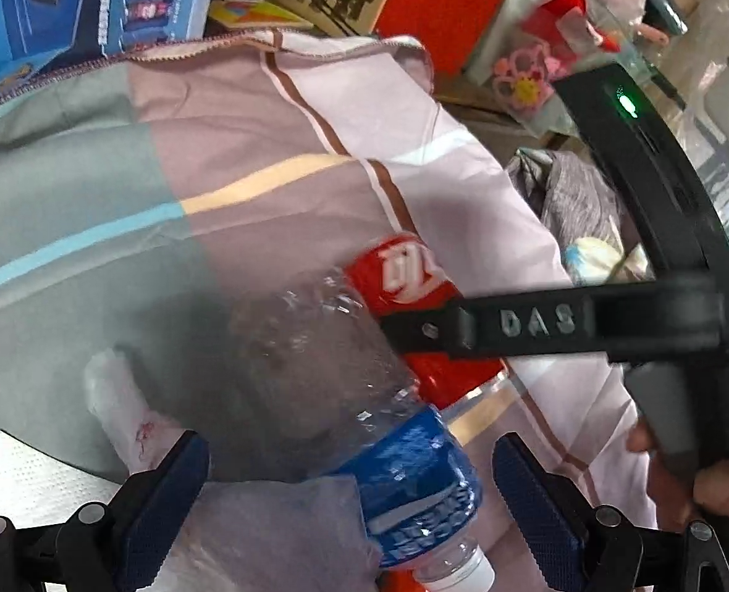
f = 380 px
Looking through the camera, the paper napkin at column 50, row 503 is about 10.3 centimetres away.
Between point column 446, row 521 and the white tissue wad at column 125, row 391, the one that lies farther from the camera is the white tissue wad at column 125, row 391.
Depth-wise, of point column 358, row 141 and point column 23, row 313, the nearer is point column 23, row 313.
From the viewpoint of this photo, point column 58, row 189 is 18.4 centimetres away.
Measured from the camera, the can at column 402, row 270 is 18.2 centimetres away.
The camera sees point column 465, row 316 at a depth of 11.1 centimetres.
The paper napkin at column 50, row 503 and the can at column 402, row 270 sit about 20.0 centimetres from each other.
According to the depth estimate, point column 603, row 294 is 8.6 centimetres from the camera.
